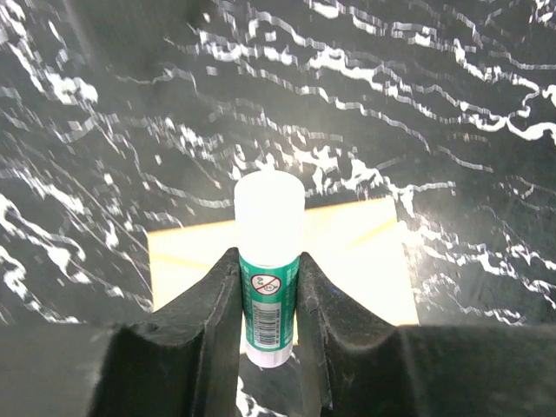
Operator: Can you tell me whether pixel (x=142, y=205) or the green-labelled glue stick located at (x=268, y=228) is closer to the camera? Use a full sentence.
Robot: For pixel (x=142, y=205) versus the green-labelled glue stick located at (x=268, y=228), closer to the camera is the green-labelled glue stick located at (x=268, y=228).
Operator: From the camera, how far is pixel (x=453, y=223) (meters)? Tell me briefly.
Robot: Pixel (x=453, y=223) has a depth from the camera of 0.337 meters.
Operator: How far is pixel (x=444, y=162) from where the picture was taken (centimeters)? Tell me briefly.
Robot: The camera sees pixel (x=444, y=162) at a depth of 34.9 centimeters.
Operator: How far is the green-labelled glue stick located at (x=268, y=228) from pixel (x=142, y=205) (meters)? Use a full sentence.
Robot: The green-labelled glue stick located at (x=268, y=228) and pixel (x=142, y=205) are 0.263 meters apart.
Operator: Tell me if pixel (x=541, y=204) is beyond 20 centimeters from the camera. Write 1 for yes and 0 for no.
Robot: 1
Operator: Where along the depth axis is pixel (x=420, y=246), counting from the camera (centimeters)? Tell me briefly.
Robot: Pixel (x=420, y=246) is at a depth of 33.2 centimeters.
